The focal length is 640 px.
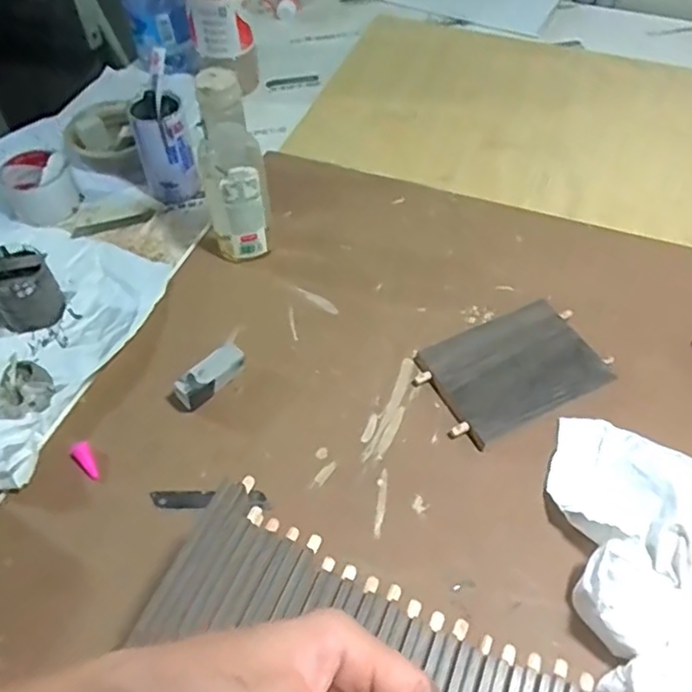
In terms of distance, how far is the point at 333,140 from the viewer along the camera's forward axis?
2.878 feet

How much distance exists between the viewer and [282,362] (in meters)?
0.633

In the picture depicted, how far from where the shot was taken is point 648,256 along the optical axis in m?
0.721

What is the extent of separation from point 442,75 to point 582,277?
425 mm

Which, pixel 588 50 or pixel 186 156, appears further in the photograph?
pixel 588 50

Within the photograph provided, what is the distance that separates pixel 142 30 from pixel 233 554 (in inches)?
32.86

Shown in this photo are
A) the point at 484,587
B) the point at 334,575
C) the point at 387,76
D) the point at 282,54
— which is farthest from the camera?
the point at 282,54

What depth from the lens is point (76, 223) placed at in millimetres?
775

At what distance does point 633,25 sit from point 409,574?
1052 millimetres

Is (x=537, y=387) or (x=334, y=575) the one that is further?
(x=537, y=387)

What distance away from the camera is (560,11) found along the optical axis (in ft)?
3.680

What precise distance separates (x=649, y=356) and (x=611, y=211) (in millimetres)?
238

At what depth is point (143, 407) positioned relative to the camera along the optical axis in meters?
0.591

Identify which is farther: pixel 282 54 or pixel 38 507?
pixel 282 54

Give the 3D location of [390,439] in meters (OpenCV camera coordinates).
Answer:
(0.041, 0.085, 0.579)

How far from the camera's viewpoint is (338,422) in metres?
0.588

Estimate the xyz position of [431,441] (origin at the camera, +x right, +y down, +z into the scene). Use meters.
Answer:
(0.077, 0.086, 0.578)

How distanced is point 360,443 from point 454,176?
41.0 cm

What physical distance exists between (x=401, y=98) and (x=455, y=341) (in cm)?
45.5

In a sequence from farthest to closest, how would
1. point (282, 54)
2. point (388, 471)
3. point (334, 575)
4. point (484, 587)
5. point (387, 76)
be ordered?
point (282, 54), point (387, 76), point (388, 471), point (484, 587), point (334, 575)

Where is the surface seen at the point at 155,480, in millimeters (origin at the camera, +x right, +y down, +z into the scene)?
(-164, 115, 549)

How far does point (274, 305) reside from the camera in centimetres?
66.7

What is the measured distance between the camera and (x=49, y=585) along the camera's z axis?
1.690 ft
